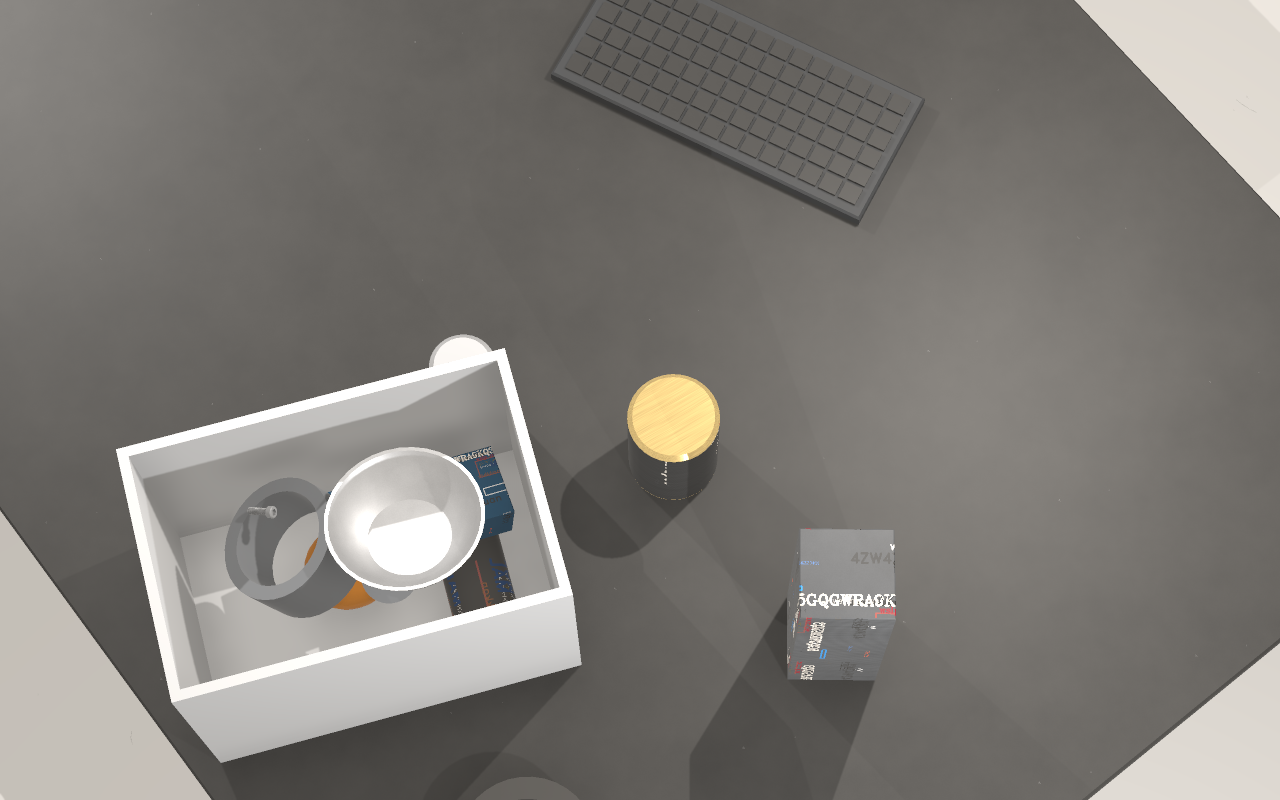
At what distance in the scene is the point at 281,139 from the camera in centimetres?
223.8

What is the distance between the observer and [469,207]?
221.5 cm

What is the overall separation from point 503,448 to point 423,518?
18.5 centimetres

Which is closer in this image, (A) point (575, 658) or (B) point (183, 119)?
(A) point (575, 658)

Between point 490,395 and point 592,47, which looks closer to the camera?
point 490,395

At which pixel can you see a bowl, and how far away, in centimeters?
(404, 519), 195.8 centimeters

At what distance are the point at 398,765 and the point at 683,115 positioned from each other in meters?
0.613

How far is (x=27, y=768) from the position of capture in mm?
2696

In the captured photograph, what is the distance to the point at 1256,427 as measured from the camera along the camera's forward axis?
7.032 feet

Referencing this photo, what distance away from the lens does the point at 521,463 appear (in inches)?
78.78

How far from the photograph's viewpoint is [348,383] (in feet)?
7.095

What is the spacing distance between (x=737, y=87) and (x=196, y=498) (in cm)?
59.4

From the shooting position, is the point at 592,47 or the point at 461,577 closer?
the point at 461,577

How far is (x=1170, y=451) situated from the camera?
2.137m

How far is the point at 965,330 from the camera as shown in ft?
7.133

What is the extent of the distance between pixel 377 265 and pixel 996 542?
576mm

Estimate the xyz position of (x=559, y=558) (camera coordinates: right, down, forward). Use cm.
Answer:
(-5.9, 11.7, 188.2)

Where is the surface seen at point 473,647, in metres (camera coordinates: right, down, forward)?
(-0.126, 0.187, 1.936)
